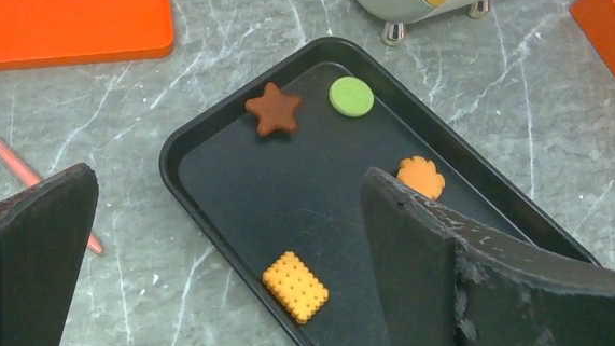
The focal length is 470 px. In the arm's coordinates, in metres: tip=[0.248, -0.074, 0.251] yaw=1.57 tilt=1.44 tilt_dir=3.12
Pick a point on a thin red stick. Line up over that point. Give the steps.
Thin red stick: at (16, 165)
Going straight down, the gripper lands at: (191, 306)
Error right in the image: about -0.152 m
Error up in the image: about 0.103 m
Image right, in the arm's axes = (cos(yaw), sin(yaw)) = (cos(1.57), sin(1.57)) = (0.001, 1.000)
Image up, in the arm's axes = (-sin(yaw), cos(yaw)) = (-1.000, 0.001)
Move = error right * image right + error up * image up = -0.152 * (0.001, 1.000) + 0.103 * (-1.000, 0.001) = (-0.103, -0.152) m
Target = tip + move = (0.248, -0.074) + (-0.103, -0.152) = (0.145, -0.226) m
Distance to move = sqrt((-0.103)^2 + (-0.152)^2) = 0.184 m
Lined up before moving (within 0.02 m)? 0.184 >= 0.02, so no
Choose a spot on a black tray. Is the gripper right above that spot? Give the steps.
Black tray: at (330, 169)
Going straight down, the gripper lands at: (191, 306)
Error right in the image: about 0.117 m
Error up in the image: about 0.121 m
Image right, in the arm's axes = (cos(yaw), sin(yaw)) = (cos(1.57), sin(1.57)) = (0.001, 1.000)
Image up, in the arm's axes = (-sin(yaw), cos(yaw)) = (-1.000, 0.001)
Move = error right * image right + error up * image up = 0.117 * (0.001, 1.000) + 0.121 * (-1.000, 0.001) = (-0.121, 0.117) m
Target = tip + move = (0.248, -0.074) + (-0.121, 0.117) = (0.127, 0.043) m
Distance to move = sqrt((-0.121)^2 + 0.117^2) = 0.168 m
Lined up (within 0.02 m)? 0.168 >= 0.02, so no
